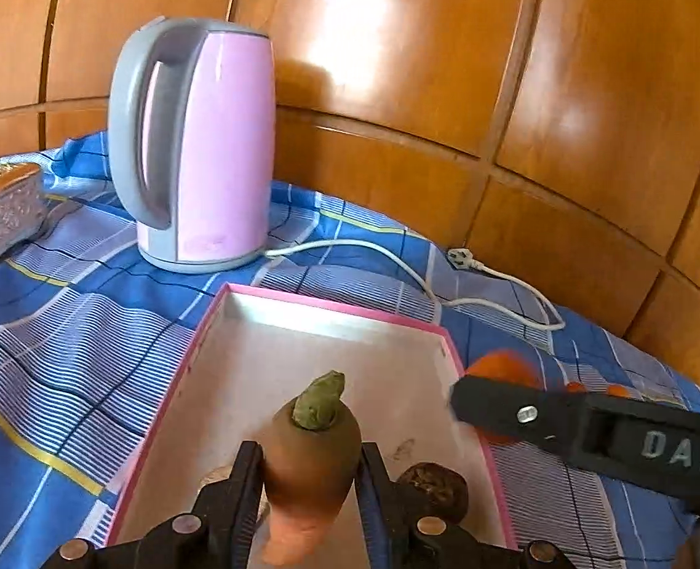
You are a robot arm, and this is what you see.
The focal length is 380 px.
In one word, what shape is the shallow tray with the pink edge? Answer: Rectangular
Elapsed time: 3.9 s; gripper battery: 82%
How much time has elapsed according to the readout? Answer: The elapsed time is 3.9 s.
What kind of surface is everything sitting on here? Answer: Everything rests on a blue plaid cloth with white and yellow stripes.
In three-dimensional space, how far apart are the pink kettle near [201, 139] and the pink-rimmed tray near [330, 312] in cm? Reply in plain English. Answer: Estimated: 18.1 centimetres.
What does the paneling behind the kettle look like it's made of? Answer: It looks like polished wood.
